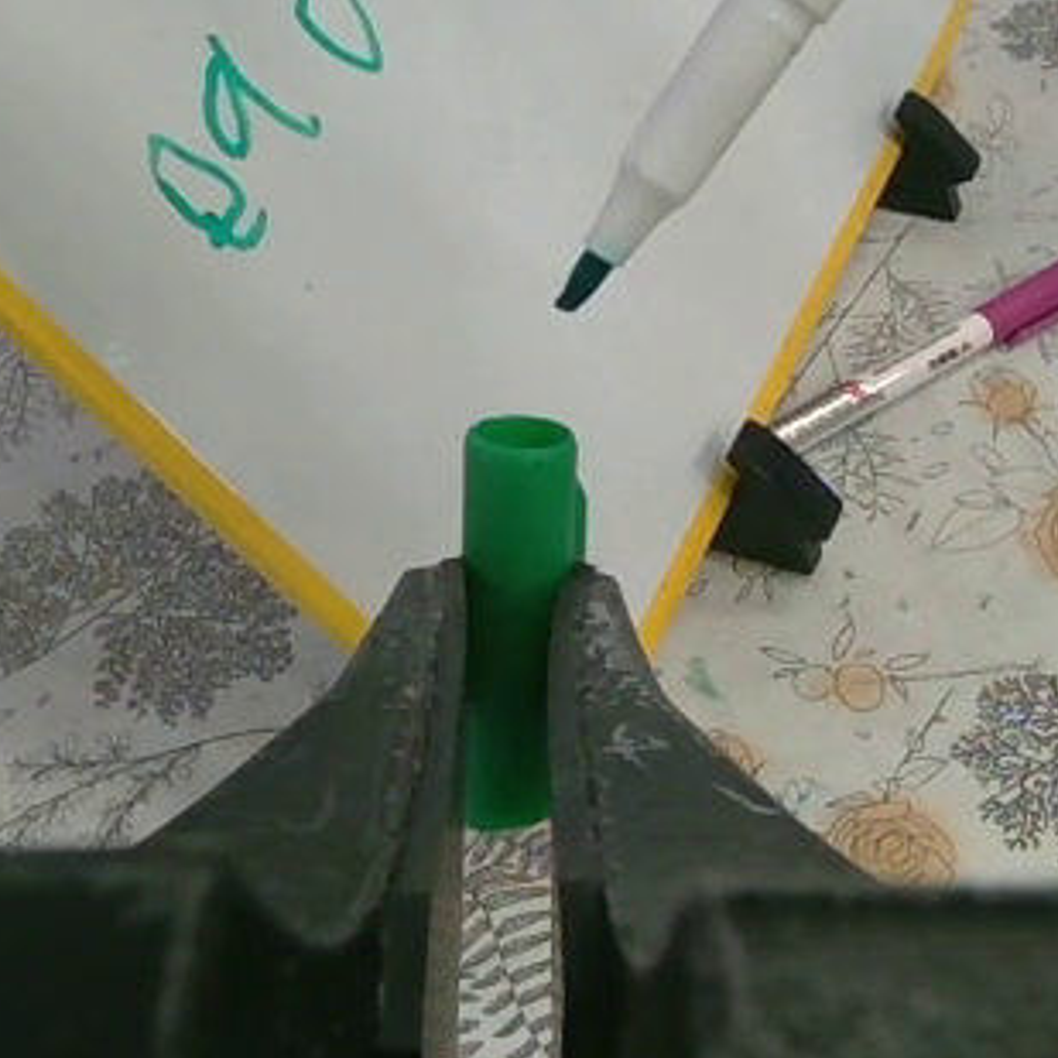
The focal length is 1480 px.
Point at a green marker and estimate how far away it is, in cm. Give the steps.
Location: (525, 518)
Opposite edges: (523, 419), (523, 826)
Span in pixels = 826 − 419 = 407 px
Physical span ≈ 3.8 cm
Depth = focal length × physical span ÷ span in pixels = 1480 × 3.8 ÷ 407 = 13.8 cm
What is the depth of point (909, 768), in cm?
31.2
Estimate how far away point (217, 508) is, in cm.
25.8
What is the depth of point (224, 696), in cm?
33.8
